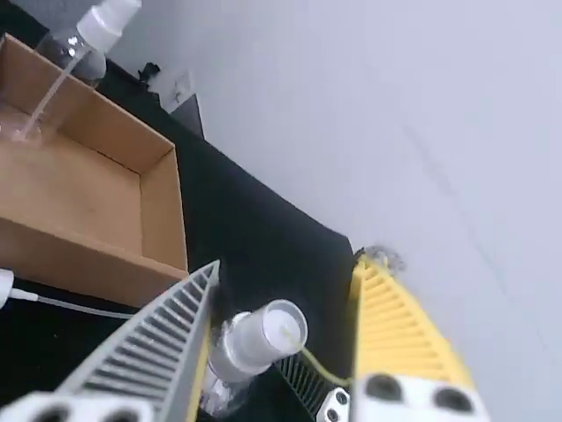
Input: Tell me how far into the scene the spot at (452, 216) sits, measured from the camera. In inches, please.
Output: Approx. 32.6 in.
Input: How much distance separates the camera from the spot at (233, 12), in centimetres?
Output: Approx. 136.0 cm.
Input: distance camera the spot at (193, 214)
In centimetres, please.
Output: Approx. 46.5 cm.
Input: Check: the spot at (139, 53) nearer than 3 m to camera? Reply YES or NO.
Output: YES.
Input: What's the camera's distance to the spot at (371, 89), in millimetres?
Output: Approx. 988 mm.
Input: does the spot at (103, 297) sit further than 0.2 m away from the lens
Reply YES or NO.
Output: YES.
